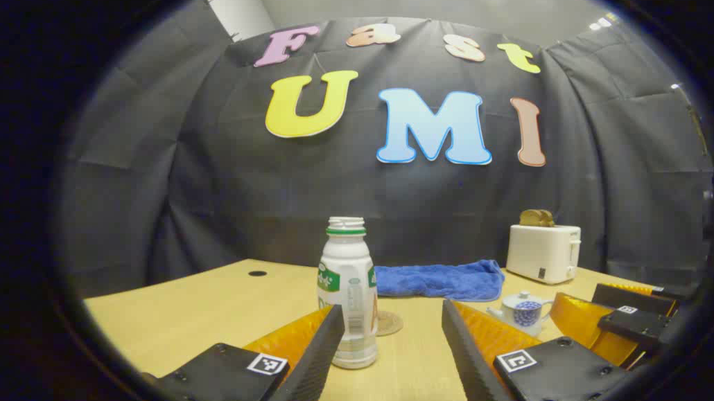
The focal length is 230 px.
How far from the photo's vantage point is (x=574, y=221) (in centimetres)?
55.9

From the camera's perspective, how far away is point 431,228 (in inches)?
25.45

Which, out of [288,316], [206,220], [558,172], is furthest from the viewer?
[206,220]

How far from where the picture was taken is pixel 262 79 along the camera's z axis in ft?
2.414

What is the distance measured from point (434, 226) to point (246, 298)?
1.900 ft

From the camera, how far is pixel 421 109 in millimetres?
656

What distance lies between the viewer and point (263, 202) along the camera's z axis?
718 millimetres

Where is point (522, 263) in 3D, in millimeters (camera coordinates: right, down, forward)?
(478, 209, 502)

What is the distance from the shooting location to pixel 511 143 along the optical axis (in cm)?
61.7

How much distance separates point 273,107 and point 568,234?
3.428ft

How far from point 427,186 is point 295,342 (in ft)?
2.057

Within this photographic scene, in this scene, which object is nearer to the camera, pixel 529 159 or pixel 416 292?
pixel 416 292

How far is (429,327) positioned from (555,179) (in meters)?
0.742

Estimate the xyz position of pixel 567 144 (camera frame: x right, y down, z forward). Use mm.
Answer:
(830, -282, 574)

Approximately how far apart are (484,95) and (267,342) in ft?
2.956

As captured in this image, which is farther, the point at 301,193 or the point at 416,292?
the point at 301,193

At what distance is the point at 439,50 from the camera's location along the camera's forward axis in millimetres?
655

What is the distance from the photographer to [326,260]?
216 mm

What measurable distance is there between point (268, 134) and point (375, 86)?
0.408 meters

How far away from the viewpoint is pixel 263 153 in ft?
2.359

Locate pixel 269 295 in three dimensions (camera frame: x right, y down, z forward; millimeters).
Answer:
(-231, 264, 489)

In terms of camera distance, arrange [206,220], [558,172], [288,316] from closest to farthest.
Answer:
[288,316] → [558,172] → [206,220]

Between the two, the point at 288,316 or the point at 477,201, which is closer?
the point at 288,316
